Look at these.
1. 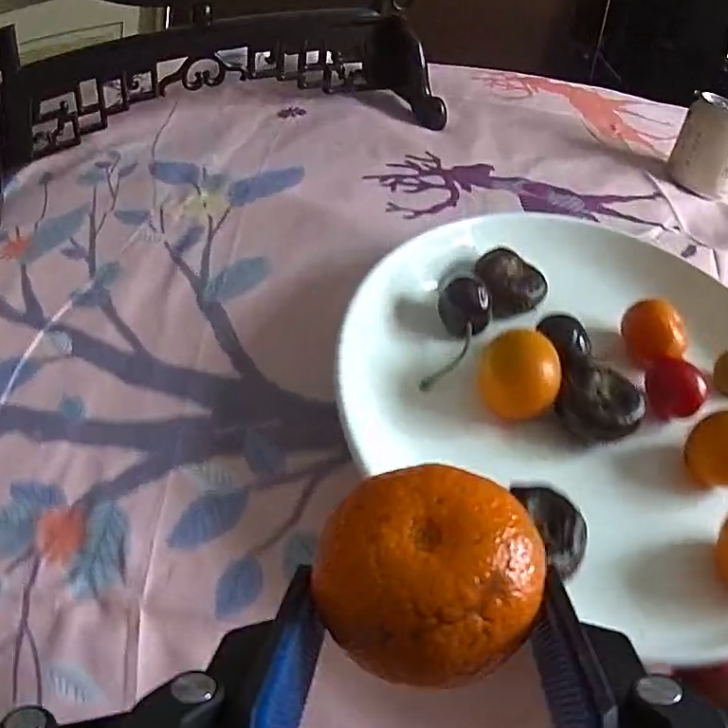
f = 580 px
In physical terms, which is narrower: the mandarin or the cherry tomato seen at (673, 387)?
the cherry tomato
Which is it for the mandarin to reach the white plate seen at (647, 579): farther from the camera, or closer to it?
farther
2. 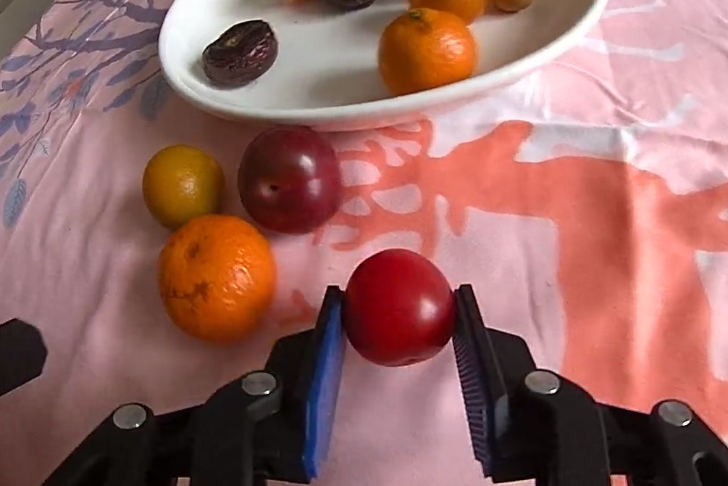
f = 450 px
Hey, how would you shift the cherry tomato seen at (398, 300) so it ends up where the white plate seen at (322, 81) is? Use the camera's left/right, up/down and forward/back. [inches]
1.5 inches to the left, 3.1 inches up, 4.0 inches forward
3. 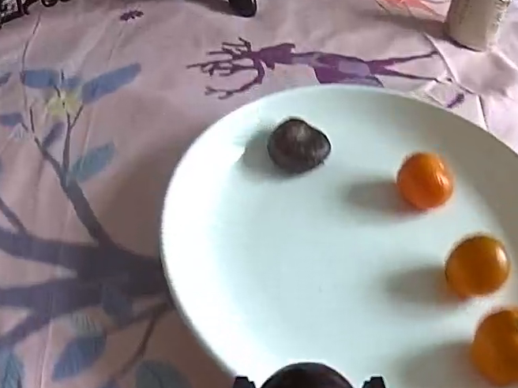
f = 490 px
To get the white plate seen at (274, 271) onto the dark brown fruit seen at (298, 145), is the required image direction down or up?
up
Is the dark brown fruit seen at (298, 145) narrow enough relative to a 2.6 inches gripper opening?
yes
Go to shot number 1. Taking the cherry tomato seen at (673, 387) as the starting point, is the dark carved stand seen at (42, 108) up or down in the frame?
up
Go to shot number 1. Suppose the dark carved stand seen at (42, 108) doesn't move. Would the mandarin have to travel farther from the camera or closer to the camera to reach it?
farther
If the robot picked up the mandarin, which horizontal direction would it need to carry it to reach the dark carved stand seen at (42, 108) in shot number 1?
left
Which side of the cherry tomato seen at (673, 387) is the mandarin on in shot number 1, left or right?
left
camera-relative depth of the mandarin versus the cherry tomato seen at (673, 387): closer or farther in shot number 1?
closer
